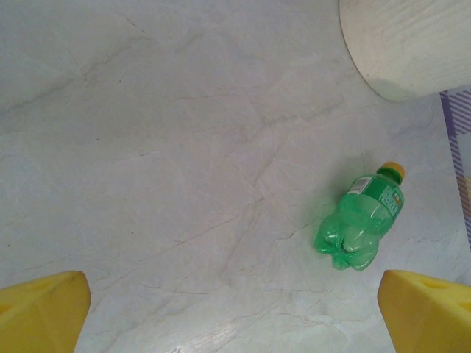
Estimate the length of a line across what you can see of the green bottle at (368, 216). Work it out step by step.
Actual span ≈ 5.8 cm
Opposite edges: (340, 201), (389, 228)
Span in pixels = √((389 - 340)² + (228 - 201)²) = 56 px
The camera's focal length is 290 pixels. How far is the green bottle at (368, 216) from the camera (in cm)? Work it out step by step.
Distance = focal length · actual span / span in pixels = 290 · 5.8 / 56 = 30.0 cm
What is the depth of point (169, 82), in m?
0.258
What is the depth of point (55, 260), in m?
0.195
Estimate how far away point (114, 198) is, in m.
0.220
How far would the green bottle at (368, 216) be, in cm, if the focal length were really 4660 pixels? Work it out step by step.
Distance = focal length · actual span / span in pixels = 4660 · 5.8 / 56 = 482.6 cm
